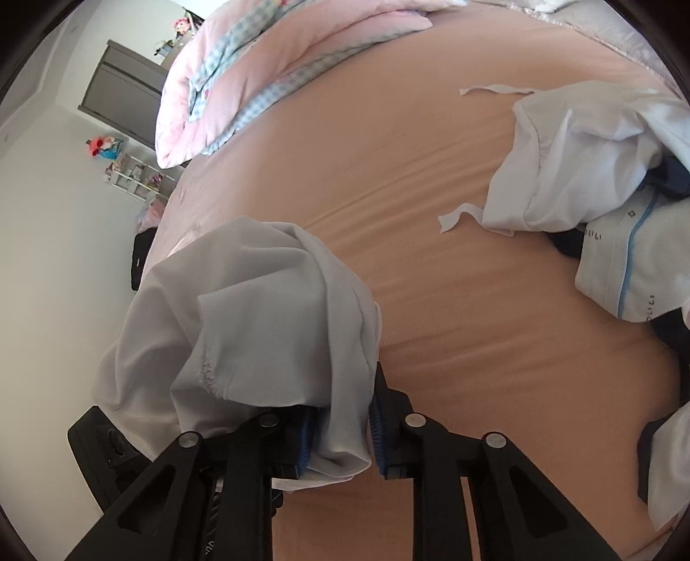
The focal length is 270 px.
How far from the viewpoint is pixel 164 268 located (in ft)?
0.287

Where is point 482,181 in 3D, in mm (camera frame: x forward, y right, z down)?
(170, 107, -90)

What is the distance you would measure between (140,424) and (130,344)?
3.5cm

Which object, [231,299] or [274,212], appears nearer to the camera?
[231,299]

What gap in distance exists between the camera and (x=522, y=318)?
0.427 feet

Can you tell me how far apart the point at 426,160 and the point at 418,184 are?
29mm

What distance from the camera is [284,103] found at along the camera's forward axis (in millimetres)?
525

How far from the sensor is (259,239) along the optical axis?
0.306 feet

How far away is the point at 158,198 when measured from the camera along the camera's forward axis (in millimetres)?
1896

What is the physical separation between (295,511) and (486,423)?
17.6 centimetres

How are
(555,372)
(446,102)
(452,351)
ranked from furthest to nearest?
(446,102)
(452,351)
(555,372)

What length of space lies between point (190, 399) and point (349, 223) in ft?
0.664

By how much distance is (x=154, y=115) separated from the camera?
5.197ft

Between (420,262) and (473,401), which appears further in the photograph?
(420,262)

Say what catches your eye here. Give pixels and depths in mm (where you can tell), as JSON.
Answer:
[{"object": "peach bed sheet", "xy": [432, 181], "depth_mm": 199}, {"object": "pink checked duvet", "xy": [268, 64]}]

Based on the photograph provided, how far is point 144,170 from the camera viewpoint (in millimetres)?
1843

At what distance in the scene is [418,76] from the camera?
261 mm

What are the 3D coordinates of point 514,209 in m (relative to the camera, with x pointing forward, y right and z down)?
(0.128, 0.102, -0.053)
